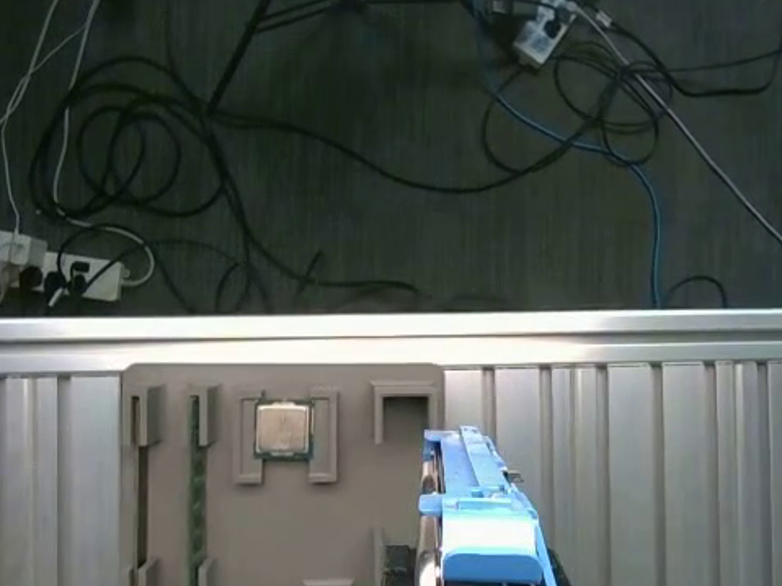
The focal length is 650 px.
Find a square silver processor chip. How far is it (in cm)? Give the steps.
Pixel: (281, 423)
Edges: (257, 430), (312, 430)
Apparent size = 312 − 257 = 55 px
Physical size ≈ 3.5 cm
Distance from the camera = focal length × physical size ÷ apparent size = 650 × 3.5 ÷ 55 = 41.4 cm
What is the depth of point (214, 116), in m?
1.243
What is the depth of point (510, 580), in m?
0.119
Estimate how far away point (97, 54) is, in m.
1.232
